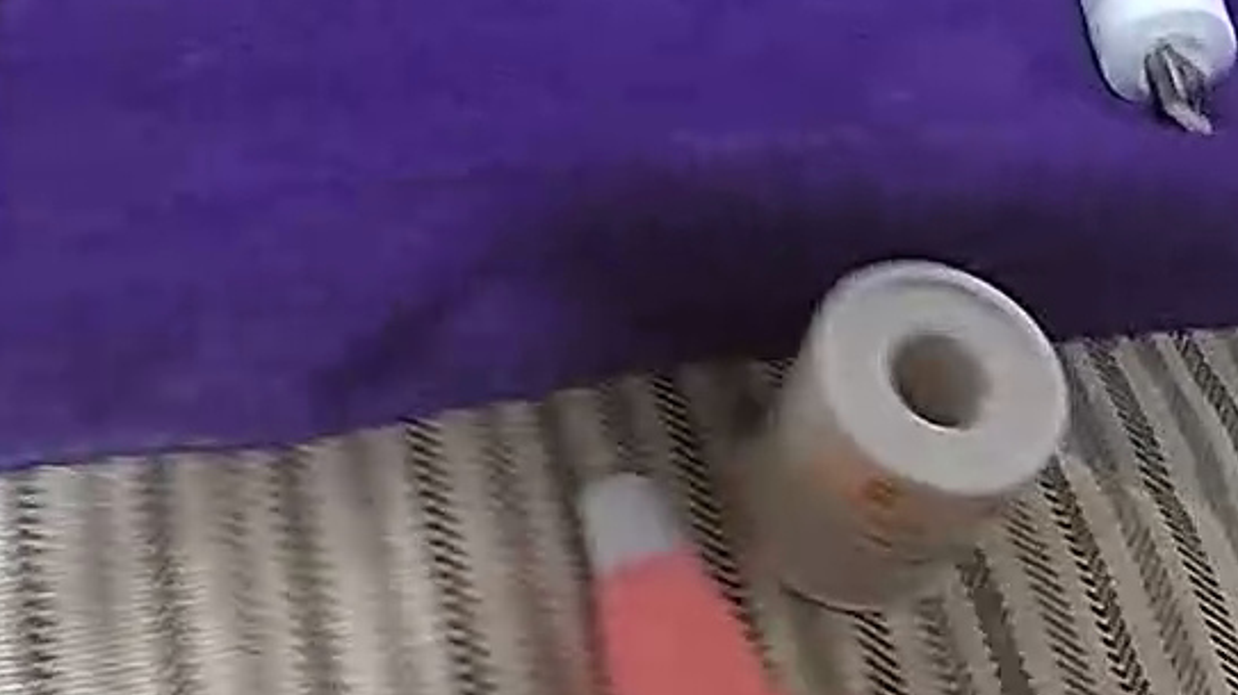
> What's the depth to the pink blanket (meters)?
Can't see any pink blanket
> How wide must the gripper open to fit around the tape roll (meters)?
0.027 m
